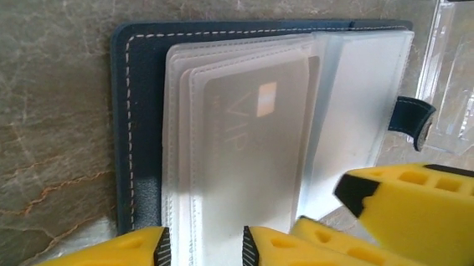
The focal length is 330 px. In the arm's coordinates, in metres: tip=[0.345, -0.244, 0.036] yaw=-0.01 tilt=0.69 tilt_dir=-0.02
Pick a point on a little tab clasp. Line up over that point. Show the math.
Little tab clasp: at (411, 119)
Going straight down, the gripper lands at: (177, 215)
Gap right in the picture ~ 0.143 m
Gap up in the picture ~ -0.009 m, ignoring height (the point only appears above the landing spot because of the viewpoint)
Picture right, in the arm's axes = (cos(yaw), sin(yaw)) = (cos(-0.01), sin(-0.01)) = (1.000, -0.010)
Picture up, in the arm's axes = (-sin(yaw), cos(yaw)) = (0.010, 1.000)
Move = gap right * picture right + gap up * picture up = 0.143 * (1.000, -0.010) + (-0.009) * (0.010, 1.000) = (0.143, -0.010) m
Target = tip + move = (0.345, -0.244) + (0.143, -0.010) = (0.488, -0.254) m
Distance to move = sqrt(0.143**2 + (-0.010)**2) = 0.143 m
Lined up to begin with (within 0.02 m)? 0.143 >= 0.02, so no
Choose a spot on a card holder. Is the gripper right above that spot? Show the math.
Card holder: at (124, 128)
Going straight down, the gripper lands at: (177, 215)
Gap right in the picture ~ -0.010 m
Gap up in the picture ~ 0.033 m
Picture right, in the arm's axes = (cos(yaw), sin(yaw)) = (cos(-0.01), sin(-0.01)) = (1.000, -0.010)
Picture up, in the arm's axes = (-sin(yaw), cos(yaw)) = (0.010, 1.000)
Move = gap right * picture right + gap up * picture up = -0.010 * (1.000, -0.010) + 0.033 * (0.010, 1.000) = (-0.010, 0.033) m
Target = tip + move = (0.345, -0.244) + (-0.010, 0.033) = (0.335, -0.211) m
Distance to move = sqrt((-0.010)**2 + 0.033**2) = 0.034 m
Lined up (within 0.02 m)? 0.034 >= 0.02, so no
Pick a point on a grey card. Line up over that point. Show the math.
Grey card: at (260, 143)
Going straight down, the gripper lands at: (177, 215)
Gap right in the picture ~ 0.036 m
Gap up in the picture ~ 0.013 m
Picture right, in the arm's axes = (cos(yaw), sin(yaw)) = (cos(-0.01), sin(-0.01)) = (1.000, -0.010)
Picture up, in the arm's axes = (-sin(yaw), cos(yaw)) = (0.010, 1.000)
Move = gap right * picture right + gap up * picture up = 0.036 * (1.000, -0.010) + 0.013 * (0.010, 1.000) = (0.036, 0.013) m
Target = tip + move = (0.345, -0.244) + (0.036, 0.013) = (0.381, -0.231) m
Distance to move = sqrt(0.036**2 + 0.013**2) = 0.038 m
Lined up to begin with (within 0.02 m)? 0.038 >= 0.02, so no
